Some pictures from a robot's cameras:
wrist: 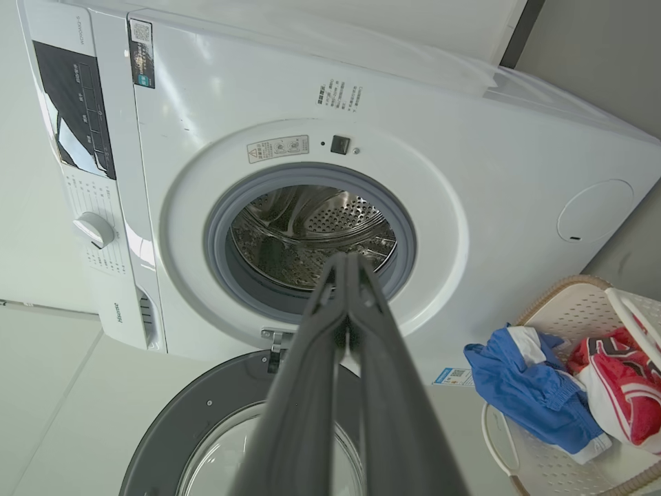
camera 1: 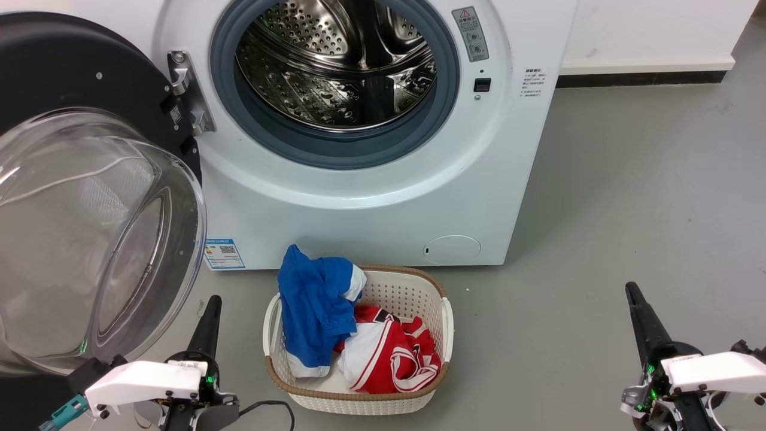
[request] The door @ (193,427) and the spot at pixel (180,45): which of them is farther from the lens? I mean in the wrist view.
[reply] The door @ (193,427).
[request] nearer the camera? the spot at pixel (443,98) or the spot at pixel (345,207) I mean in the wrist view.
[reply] The spot at pixel (443,98).
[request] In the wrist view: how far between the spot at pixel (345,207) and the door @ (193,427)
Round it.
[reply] 0.62 m.
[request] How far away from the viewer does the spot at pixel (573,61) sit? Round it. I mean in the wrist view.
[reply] 0.69 m.
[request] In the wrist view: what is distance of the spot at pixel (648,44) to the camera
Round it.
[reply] 0.52 m.
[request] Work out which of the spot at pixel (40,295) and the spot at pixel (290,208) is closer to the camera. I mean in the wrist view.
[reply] The spot at pixel (290,208).
